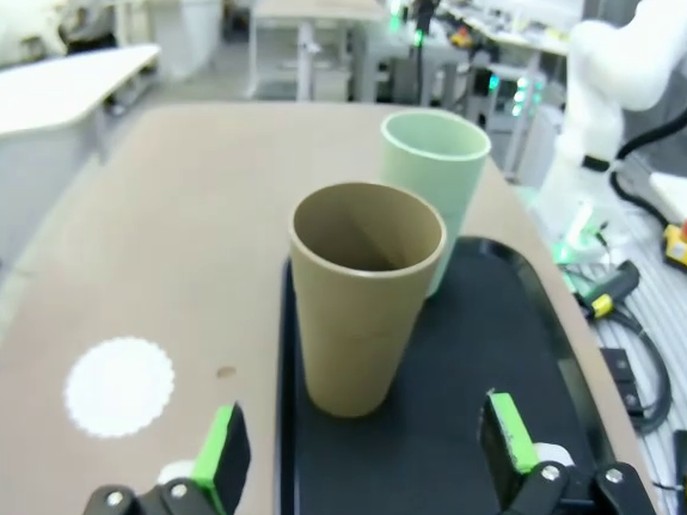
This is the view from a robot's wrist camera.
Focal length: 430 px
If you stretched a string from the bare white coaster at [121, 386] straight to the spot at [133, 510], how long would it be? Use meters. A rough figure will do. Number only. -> 0.27
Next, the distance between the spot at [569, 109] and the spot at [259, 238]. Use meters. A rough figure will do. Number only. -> 0.55
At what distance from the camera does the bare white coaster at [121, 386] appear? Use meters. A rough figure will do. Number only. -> 0.32
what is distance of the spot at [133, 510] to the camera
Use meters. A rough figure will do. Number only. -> 0.08
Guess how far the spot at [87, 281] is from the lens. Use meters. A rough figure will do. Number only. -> 0.40
